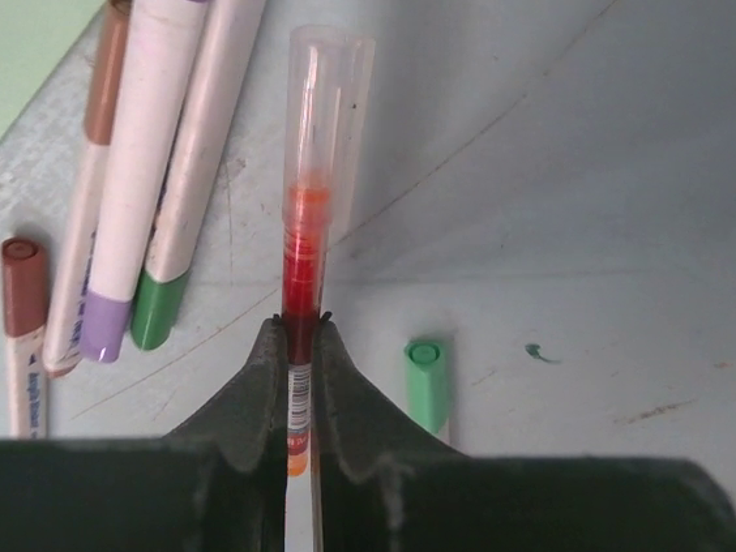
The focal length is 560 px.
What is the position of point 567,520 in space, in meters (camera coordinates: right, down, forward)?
(0.011, 0.013, 0.032)

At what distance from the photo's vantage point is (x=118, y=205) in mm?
129

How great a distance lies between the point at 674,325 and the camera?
166 millimetres

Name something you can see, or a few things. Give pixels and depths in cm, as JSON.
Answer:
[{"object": "red pen", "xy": [307, 234], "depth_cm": 11.9}]

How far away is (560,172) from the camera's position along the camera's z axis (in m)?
0.137

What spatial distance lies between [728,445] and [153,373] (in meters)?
0.192

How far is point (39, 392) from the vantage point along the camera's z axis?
0.187 meters

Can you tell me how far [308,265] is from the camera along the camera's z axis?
0.124 m

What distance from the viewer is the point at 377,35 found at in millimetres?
118

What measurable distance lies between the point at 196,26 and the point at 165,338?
9.6 cm

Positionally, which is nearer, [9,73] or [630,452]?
[9,73]

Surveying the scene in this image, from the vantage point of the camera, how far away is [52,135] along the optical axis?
13.3cm

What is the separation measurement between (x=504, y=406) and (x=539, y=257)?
0.196 ft

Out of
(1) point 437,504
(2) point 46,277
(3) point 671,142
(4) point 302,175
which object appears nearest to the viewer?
(1) point 437,504

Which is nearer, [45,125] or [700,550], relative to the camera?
[700,550]

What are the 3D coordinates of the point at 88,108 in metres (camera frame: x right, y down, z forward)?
(-0.063, -0.038, 0.120)

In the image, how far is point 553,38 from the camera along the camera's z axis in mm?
118

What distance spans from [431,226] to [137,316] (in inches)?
3.41
